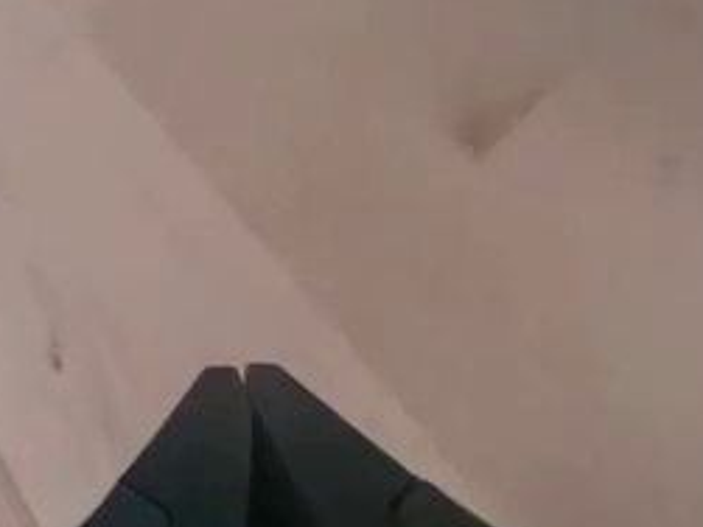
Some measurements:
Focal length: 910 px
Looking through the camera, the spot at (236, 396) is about 9.5 cm away.
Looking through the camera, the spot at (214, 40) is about 24.5 cm away.
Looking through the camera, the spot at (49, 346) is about 24.0 cm away.
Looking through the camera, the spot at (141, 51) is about 25.5 cm away.
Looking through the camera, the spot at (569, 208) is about 19.4 cm away.
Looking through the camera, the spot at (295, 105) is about 22.8 cm away.
